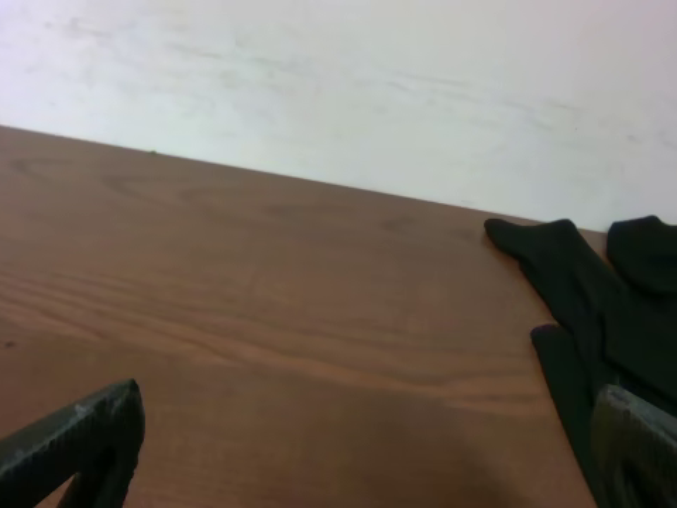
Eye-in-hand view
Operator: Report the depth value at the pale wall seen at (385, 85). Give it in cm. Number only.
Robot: 53.6
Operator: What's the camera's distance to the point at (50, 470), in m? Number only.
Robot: 0.072
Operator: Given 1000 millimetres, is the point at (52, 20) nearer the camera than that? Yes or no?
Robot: Yes
